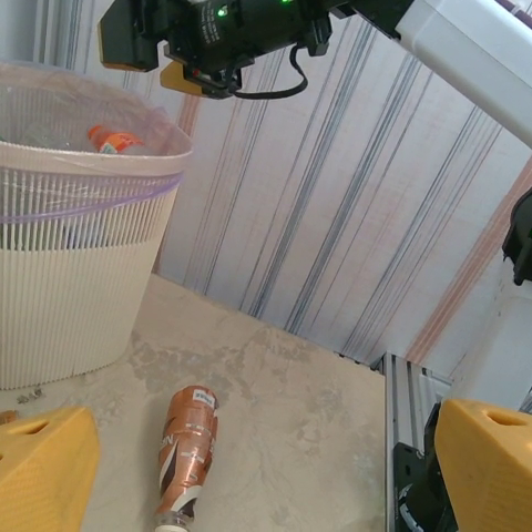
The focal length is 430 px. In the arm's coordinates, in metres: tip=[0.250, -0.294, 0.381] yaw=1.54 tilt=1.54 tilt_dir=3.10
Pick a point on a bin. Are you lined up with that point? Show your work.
Bin: pixel (48, 235)
Where the gripper would land if it went straight down: below the image
Offset right in the image ≈ -0.159 m
Offset up in the image ≈ 0.281 m
Image right, in the arm's axes = (cos(yaw), sin(yaw)) = (cos(1.54), sin(1.54)) = (0.031, 1.000)
Image up, in the arm's axes = (-sin(yaw), cos(yaw)) = (-1.000, 0.031)
Move = offset right · image right + offset up · image up = -0.159 · (0.031, 1.000) + 0.281 · (-1.000, 0.031) = (-0.286, -0.150) m
Goal = tip + move = (0.250, -0.294) + (-0.286, -0.150) = (-0.036, -0.444) m
Distance to move = √((-0.286)² + (-0.150)²) = 0.323 m
Lined up (within 0.02 m)? 0.323 ≥ 0.02, so no
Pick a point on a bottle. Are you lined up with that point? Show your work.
Bottle: pixel (191, 423)
Where the gripper would land if it went straight down: below the image
Offset right in the image ≈ 0.013 m
Offset up in the image ≈ 0.256 m
Image right, in the arm's axes = (cos(yaw), sin(yaw)) = (cos(1.54), sin(1.54)) = (0.031, 1.000)
Image up, in the arm's axes = (-sin(yaw), cos(yaw)) = (-1.000, 0.031)
Move = offset right · image right + offset up · image up = 0.013 · (0.031, 1.000) + 0.256 · (-1.000, 0.031) = (-0.256, 0.021) m
Goal = tip + move = (0.250, -0.294) + (-0.256, 0.021) = (-0.006, -0.273) m
Distance to move = √((-0.256)² + 0.021²) = 0.257 m
Lined up (within 0.02 m)? 0.257 ≥ 0.02, so no
